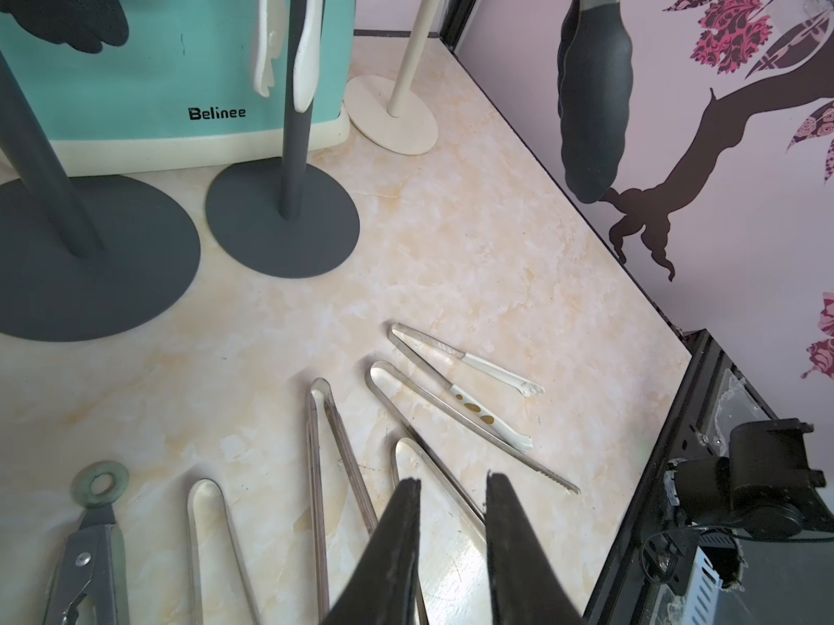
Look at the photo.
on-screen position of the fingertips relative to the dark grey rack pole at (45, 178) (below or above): below
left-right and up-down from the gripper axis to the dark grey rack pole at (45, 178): left 23.2cm, up 5.6cm
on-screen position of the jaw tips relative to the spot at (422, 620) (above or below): above
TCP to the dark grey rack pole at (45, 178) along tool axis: 14.5cm
